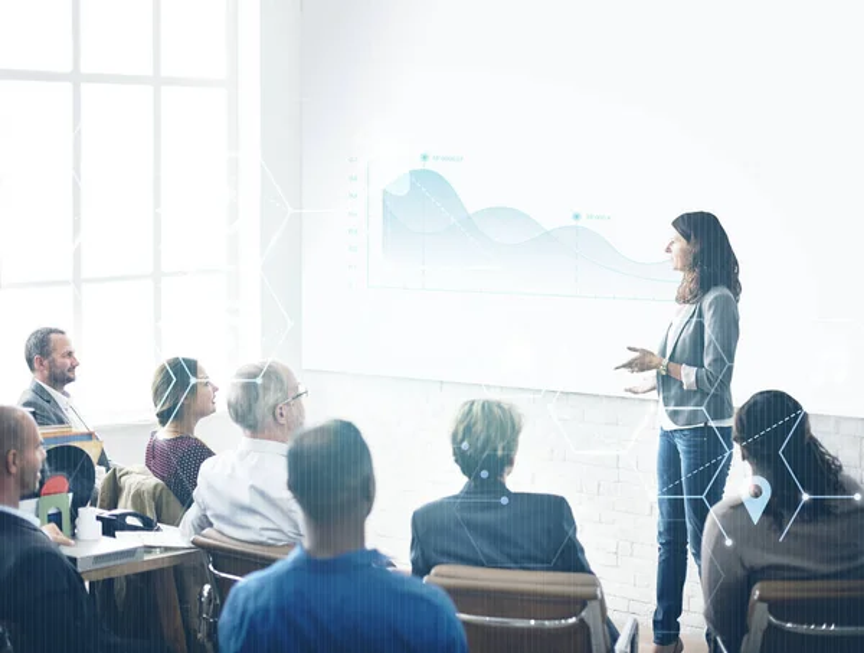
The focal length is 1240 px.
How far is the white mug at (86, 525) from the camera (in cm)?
314.8
